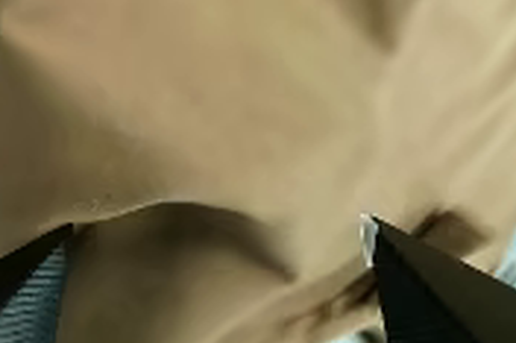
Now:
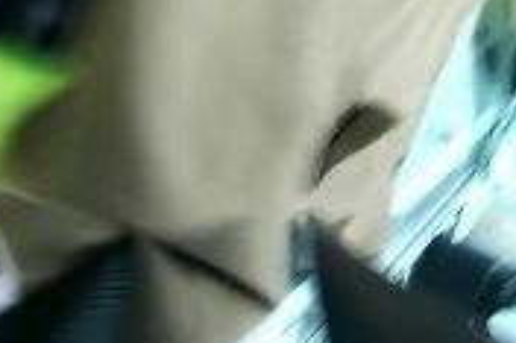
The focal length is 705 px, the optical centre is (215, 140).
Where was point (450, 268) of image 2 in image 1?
out of view
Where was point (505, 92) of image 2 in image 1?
out of view
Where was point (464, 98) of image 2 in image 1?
out of view
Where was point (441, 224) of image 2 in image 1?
out of view
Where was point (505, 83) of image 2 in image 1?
out of view
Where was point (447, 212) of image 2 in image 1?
out of view
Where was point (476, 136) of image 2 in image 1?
out of view
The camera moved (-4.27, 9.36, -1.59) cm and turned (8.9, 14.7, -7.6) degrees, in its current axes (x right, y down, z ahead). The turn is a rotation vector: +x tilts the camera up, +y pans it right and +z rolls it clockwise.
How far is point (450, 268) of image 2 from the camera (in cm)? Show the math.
In image 1: out of view, so can't triangulate
Depth by eye ≈ 75.3 cm
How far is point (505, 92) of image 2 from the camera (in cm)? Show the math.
In image 1: out of view, so can't triangulate
Depth by eye ≈ 89.0 cm
